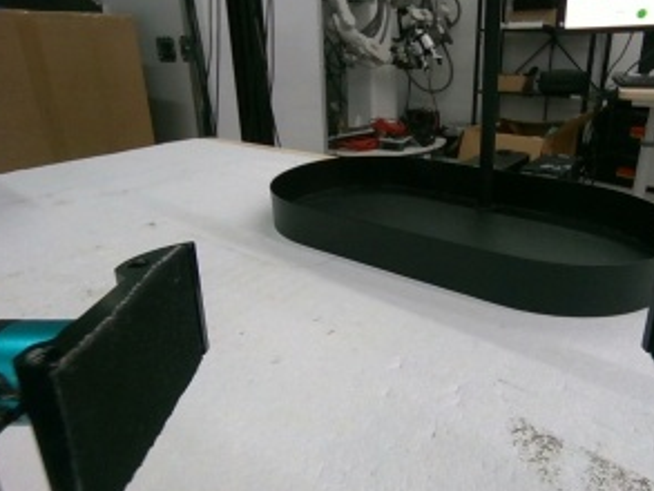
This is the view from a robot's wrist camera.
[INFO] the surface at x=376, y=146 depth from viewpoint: 3.084 m
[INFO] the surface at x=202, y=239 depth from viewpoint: 0.368 m
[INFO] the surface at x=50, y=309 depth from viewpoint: 0.283 m
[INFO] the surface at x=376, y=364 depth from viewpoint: 0.215 m
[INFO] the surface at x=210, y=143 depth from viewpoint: 0.719 m
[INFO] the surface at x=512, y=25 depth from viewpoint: 2.908 m
